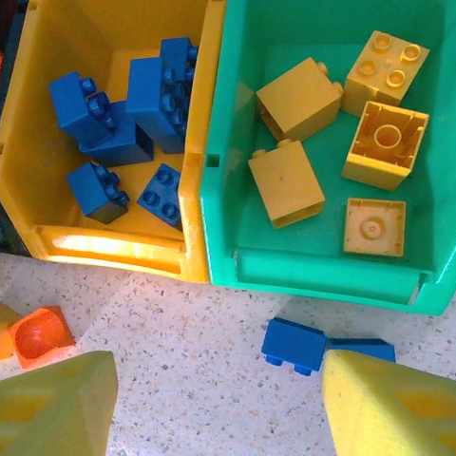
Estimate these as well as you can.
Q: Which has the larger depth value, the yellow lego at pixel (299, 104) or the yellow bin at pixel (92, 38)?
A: yellow bin
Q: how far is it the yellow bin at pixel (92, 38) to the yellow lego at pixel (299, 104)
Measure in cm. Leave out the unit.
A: 15.6
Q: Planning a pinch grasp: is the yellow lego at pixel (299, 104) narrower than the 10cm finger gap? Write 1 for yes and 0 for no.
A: 1
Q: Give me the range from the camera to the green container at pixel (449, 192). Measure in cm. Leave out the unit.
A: 16.5
